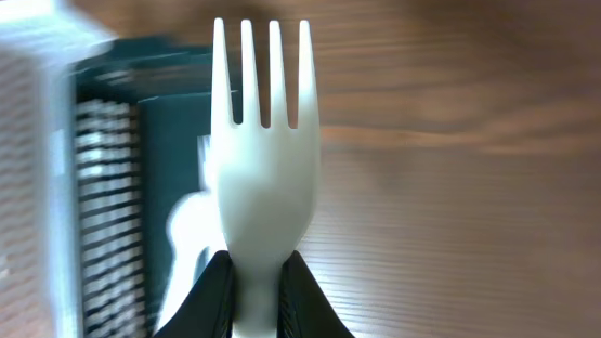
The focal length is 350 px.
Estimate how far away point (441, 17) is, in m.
0.264
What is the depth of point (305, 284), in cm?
7.6
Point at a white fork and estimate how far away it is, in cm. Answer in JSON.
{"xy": [265, 157], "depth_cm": 8.7}
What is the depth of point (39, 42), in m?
0.352
